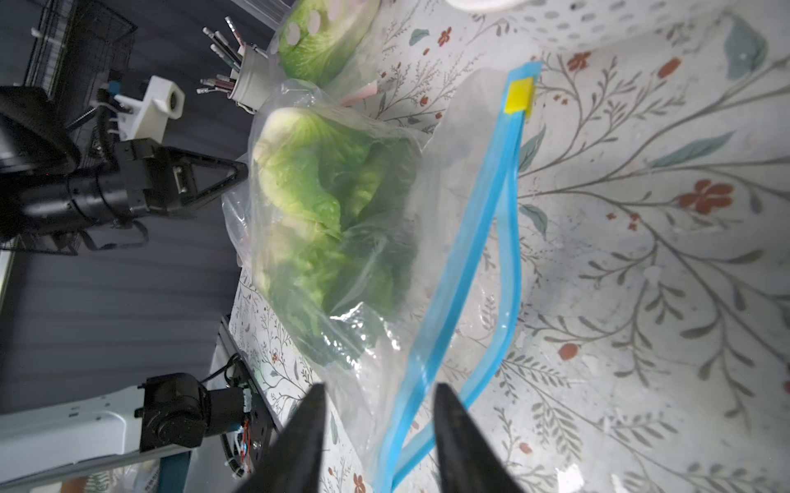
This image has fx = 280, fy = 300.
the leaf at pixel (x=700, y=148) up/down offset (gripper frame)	up by 0.066 metres
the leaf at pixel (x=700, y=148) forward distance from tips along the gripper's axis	0.075 metres
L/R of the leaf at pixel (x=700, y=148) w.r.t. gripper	right
